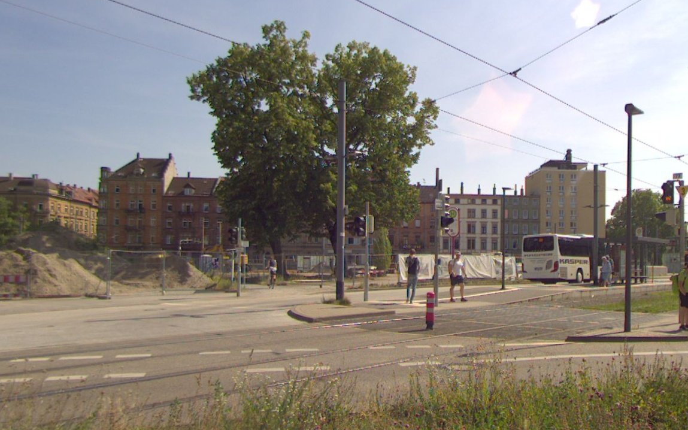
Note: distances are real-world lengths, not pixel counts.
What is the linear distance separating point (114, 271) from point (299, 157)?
17811mm

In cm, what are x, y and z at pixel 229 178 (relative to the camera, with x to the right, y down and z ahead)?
(-947, -297, 5128)

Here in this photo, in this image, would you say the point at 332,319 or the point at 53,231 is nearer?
the point at 332,319

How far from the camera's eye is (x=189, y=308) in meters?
18.5

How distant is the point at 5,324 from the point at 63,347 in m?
4.92

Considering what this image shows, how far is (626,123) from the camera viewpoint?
1205 centimetres

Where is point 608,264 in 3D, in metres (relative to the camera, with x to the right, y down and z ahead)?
(14.34, 2.54, 30.67)

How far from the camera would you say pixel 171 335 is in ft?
37.9

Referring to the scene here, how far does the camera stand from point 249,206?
4877 cm

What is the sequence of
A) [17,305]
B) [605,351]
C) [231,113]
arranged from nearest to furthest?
[605,351] → [17,305] → [231,113]

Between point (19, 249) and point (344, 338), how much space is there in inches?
1069

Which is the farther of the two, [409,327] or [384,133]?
[384,133]

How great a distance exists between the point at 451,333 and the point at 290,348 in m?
3.52

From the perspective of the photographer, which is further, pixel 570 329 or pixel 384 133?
pixel 384 133

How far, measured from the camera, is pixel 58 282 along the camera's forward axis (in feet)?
100

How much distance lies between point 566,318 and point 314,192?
37.2 meters

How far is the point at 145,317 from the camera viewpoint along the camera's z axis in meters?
15.5

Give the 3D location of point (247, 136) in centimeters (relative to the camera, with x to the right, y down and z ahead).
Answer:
(-735, -586, 4738)

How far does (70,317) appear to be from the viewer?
52.1 ft

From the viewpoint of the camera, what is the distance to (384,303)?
18.4m

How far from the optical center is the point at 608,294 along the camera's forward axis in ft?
80.1

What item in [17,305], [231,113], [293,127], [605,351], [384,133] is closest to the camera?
[605,351]

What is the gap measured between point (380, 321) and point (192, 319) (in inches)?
182
